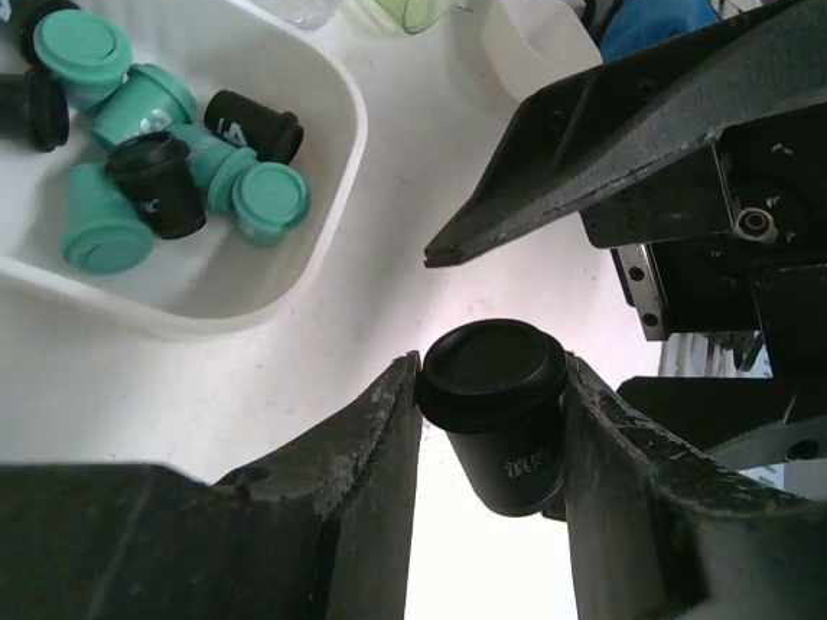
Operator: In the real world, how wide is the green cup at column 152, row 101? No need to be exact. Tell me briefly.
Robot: Maybe 4 cm.
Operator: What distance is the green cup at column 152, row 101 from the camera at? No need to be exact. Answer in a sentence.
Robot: The camera is 27 cm from the green cup at column 152, row 101.
